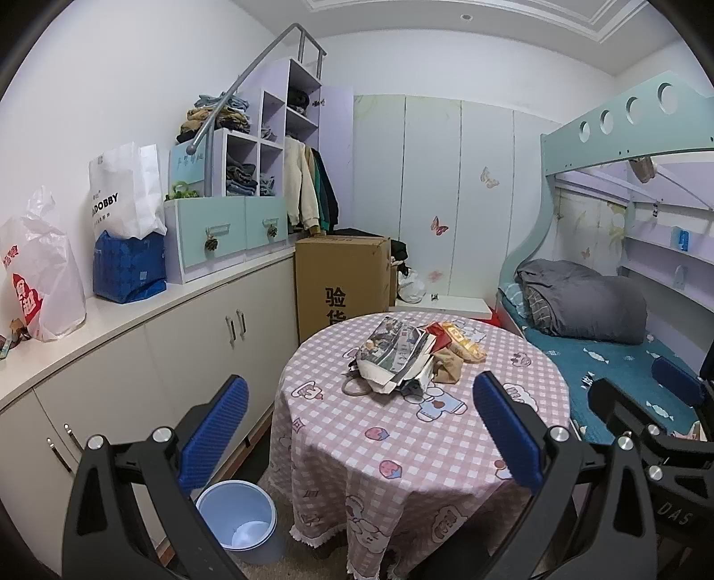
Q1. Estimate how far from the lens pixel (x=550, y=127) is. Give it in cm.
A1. 136 cm

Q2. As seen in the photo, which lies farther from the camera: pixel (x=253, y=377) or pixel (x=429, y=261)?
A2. pixel (x=429, y=261)

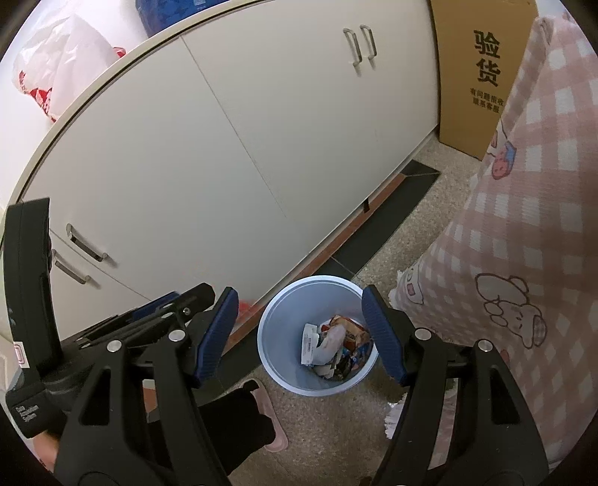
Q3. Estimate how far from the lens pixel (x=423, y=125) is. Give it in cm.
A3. 80 cm

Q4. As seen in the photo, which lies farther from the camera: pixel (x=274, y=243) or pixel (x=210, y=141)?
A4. pixel (x=274, y=243)

